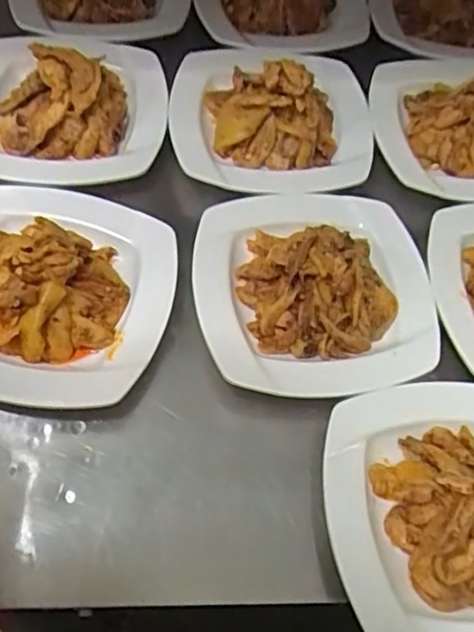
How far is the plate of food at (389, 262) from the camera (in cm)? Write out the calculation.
Endpoints: (192, 296), (432, 296)
Actual size ≈ 20.7 cm
Apparent size = 432 − 192 = 240 px
Focal length ≈ 640 px
Depth = focal length × actual size / apparent size = 640 × 20.7 / 240 = 55.2 cm
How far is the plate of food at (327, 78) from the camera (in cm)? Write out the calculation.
Endpoints: (168, 121), (371, 121)
Actual size ≈ 18.5 cm
Apparent size = 371 − 168 = 203 px
Depth = focal length × actual size / apparent size = 640 × 18.5 / 203 = 58.3 cm
